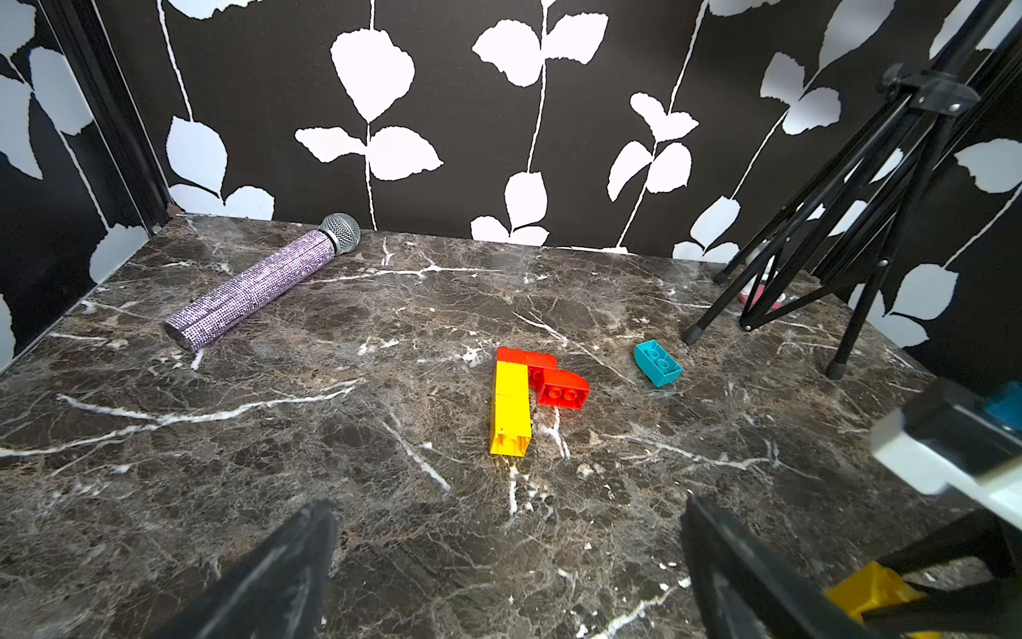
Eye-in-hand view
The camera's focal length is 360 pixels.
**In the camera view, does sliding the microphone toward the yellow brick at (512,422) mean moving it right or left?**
right

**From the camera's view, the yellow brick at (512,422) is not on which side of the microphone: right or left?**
left

